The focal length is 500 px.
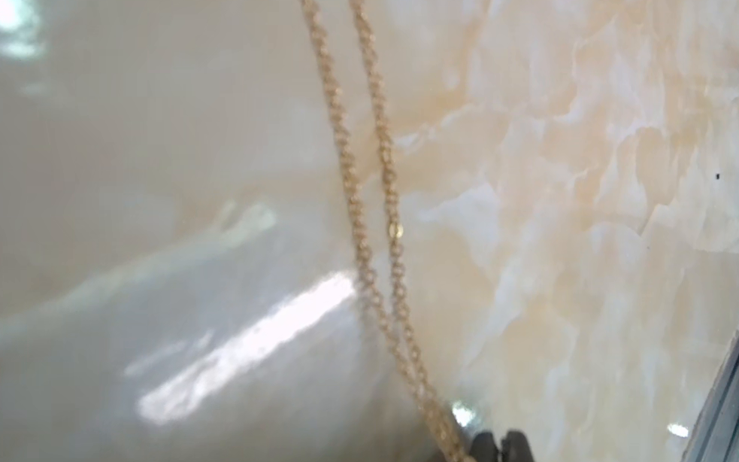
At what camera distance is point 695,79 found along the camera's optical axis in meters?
0.164

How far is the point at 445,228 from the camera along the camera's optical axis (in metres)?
0.090

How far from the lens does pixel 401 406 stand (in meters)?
0.087

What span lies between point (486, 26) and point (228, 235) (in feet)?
0.192

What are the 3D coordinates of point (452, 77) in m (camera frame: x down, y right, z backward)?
(-0.026, 0.015, -0.088)

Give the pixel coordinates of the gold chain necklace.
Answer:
(390, 176)

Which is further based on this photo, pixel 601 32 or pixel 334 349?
pixel 601 32

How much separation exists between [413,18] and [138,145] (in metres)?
0.043

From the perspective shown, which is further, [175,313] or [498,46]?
[498,46]

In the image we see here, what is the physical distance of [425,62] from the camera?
84mm

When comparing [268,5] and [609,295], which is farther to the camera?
[609,295]

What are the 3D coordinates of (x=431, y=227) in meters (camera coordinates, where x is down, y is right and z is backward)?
(-0.001, 0.011, -0.088)

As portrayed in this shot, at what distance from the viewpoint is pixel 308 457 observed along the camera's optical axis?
78mm

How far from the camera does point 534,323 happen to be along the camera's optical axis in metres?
0.109

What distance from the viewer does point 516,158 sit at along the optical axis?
0.332 feet

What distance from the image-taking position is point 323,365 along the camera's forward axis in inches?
3.05

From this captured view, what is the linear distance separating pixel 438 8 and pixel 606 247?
0.260 feet

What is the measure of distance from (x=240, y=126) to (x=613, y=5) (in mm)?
107
